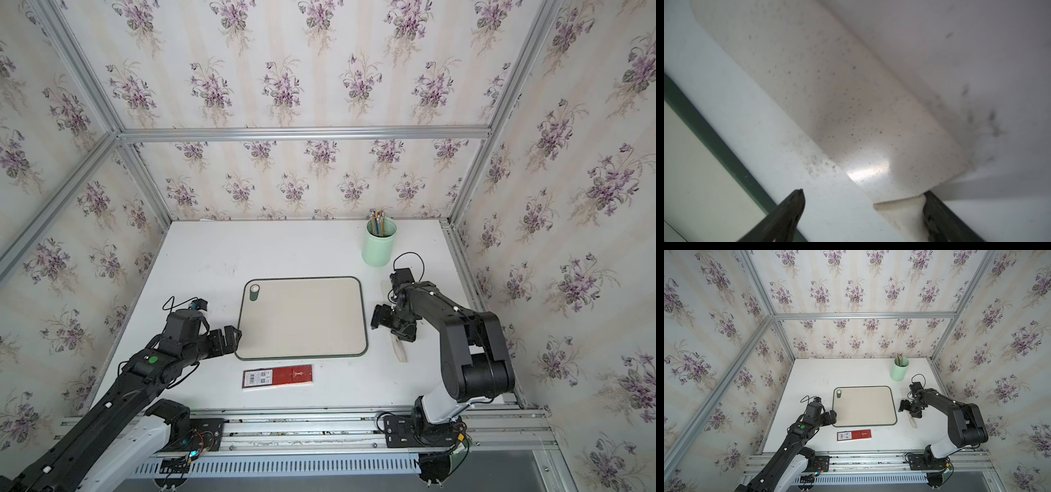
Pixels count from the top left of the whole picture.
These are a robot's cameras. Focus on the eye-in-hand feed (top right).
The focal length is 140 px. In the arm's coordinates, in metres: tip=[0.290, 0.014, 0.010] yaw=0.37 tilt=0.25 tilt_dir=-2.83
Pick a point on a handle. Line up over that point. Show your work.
Handle: at (902, 215)
Going straight down, the gripper lands at: (859, 191)
Error right in the image ~ 0.030 m
Error up in the image ~ -0.001 m
Image right, in the arm's axes = (cos(yaw), sin(yaw)) = (cos(0.37), sin(0.37)) = (0.932, 0.362)
Image up, in the arm's axes = (-sin(yaw), cos(yaw)) = (-0.362, 0.932)
Move = error right * image right + error up * image up = 0.030 * (0.932, 0.362) + (-0.001) * (-0.362, 0.932) = (0.028, 0.010) m
New position = tip + move = (0.290, 0.014) + (0.028, 0.010) = (0.318, 0.024) m
Distance to move = sqrt(0.028**2 + 0.010**2) = 0.030 m
Lined up to begin with (within 0.02 m)? 0.030 >= 0.02, so no
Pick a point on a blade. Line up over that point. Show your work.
Blade: at (831, 94)
Going straight down, the gripper lands at: (859, 191)
Error right in the image ~ -0.018 m
Error up in the image ~ 0.066 m
Image right, in the arm's axes = (cos(yaw), sin(yaw)) = (cos(0.37), sin(0.37)) = (0.932, 0.362)
Image up, in the arm's axes = (-sin(yaw), cos(yaw)) = (-0.362, 0.932)
Move = error right * image right + error up * image up = -0.018 * (0.932, 0.362) + 0.066 * (-0.362, 0.932) = (-0.041, 0.055) m
New position = tip + move = (0.290, 0.014) + (-0.041, 0.055) = (0.249, 0.069) m
Distance to move = sqrt((-0.041)**2 + 0.055**2) = 0.069 m
Lined up to begin with (within 0.02 m)? 0.069 >= 0.02, so no
